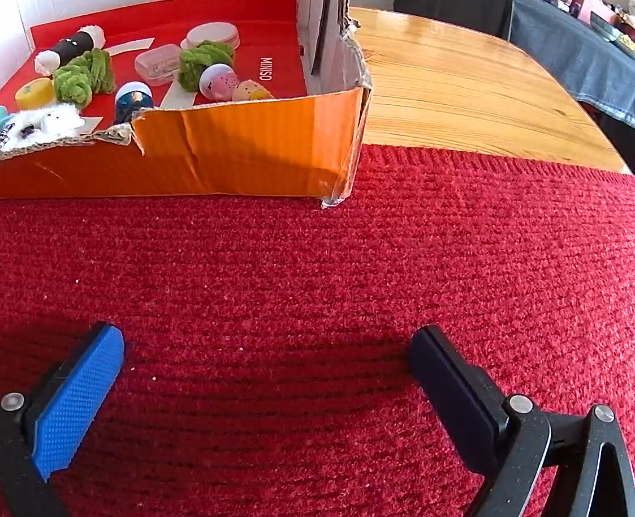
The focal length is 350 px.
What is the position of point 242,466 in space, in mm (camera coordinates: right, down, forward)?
(-20, 62, 89)

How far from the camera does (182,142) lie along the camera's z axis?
97 mm

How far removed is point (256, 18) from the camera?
237 mm

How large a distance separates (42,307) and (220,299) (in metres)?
0.072

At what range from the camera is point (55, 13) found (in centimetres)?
18.7

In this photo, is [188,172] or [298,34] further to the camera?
[298,34]

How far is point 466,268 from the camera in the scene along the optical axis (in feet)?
0.453

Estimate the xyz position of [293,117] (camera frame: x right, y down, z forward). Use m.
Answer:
(-0.006, -0.042, 0.099)

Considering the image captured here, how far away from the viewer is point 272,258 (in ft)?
0.423

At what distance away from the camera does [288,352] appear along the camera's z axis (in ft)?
0.363

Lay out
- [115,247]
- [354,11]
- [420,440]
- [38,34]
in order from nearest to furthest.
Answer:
[420,440], [115,247], [38,34], [354,11]

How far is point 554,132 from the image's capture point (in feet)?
0.769

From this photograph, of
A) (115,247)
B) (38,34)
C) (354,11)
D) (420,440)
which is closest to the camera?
(420,440)

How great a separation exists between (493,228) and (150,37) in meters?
0.285

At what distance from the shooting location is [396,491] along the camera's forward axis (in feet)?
0.295

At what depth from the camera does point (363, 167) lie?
0.531 ft

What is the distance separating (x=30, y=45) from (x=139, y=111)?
0.295 m

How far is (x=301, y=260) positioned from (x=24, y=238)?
0.124 m

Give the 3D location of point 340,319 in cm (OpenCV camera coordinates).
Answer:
(0.8, 2.1, 11.9)

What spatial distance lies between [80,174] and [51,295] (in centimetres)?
4.9

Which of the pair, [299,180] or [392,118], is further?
[392,118]

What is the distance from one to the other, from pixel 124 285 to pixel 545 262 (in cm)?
18.7

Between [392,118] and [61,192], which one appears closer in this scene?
[61,192]
